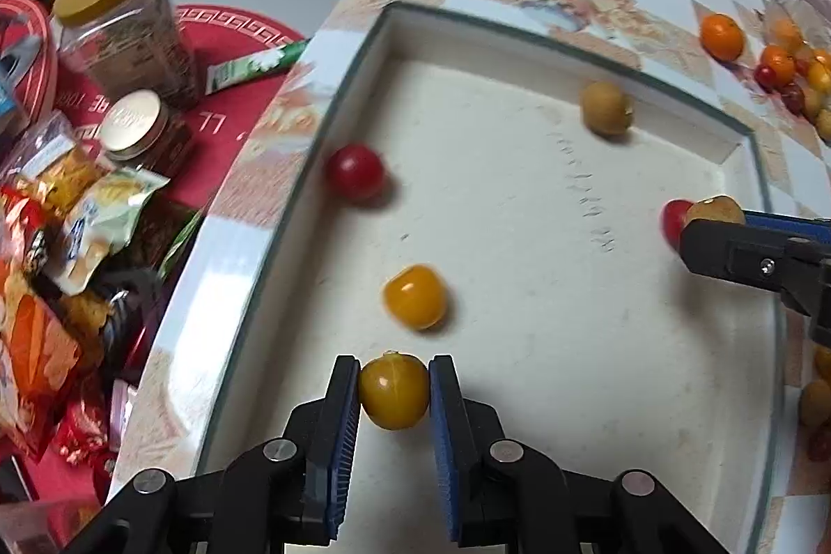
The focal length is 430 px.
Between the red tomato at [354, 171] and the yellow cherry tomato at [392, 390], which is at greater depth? The red tomato is further away.
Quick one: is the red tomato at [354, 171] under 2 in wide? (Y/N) Y
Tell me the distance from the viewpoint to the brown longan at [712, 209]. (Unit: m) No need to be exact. 0.12 m or so.
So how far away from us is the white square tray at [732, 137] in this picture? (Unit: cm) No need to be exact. Approximately 17 cm.
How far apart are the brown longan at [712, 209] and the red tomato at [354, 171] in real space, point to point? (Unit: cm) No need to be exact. Looks like 14 cm.
